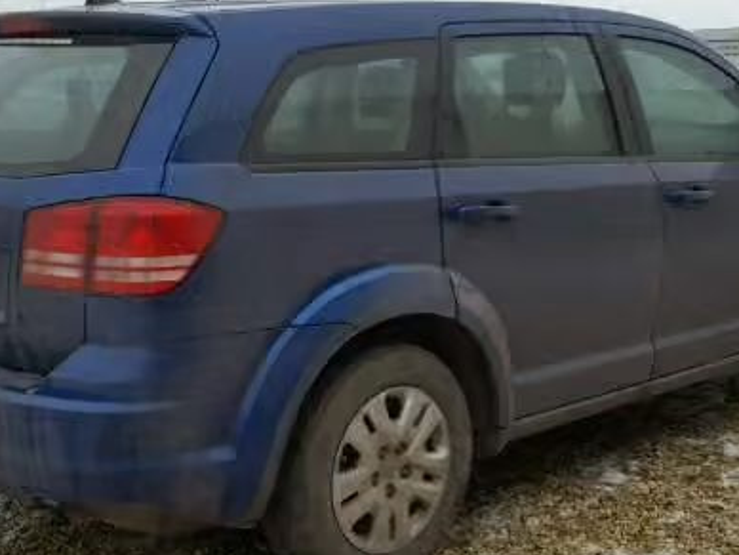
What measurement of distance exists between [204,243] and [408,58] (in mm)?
968

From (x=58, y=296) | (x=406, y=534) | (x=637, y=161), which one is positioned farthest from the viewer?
(x=637, y=161)

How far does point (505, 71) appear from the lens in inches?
148

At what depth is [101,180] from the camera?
2858mm

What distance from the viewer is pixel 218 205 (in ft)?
9.51

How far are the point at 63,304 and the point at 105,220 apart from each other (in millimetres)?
235

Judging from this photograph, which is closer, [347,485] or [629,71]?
[347,485]

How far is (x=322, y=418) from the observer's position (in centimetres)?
313

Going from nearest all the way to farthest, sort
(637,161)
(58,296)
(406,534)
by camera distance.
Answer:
(58,296) → (406,534) → (637,161)

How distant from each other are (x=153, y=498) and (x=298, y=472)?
0.41 meters

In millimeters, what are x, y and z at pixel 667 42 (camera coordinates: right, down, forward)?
(1112, -874, 4418)

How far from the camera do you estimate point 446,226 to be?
341 cm

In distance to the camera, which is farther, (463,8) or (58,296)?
(463,8)

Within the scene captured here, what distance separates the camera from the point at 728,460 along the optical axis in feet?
14.6

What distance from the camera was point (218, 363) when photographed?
114 inches

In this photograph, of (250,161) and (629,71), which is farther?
(629,71)

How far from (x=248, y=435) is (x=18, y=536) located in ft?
4.15

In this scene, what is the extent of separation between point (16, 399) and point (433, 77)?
1.52 metres

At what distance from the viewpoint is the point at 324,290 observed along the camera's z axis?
311 cm

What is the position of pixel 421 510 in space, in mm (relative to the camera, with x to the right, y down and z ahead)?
(152, 673, 3426)

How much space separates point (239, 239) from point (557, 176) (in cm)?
127

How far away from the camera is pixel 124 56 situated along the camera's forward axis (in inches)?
121

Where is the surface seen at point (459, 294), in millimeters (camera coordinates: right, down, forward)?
(262, 50, 3425)
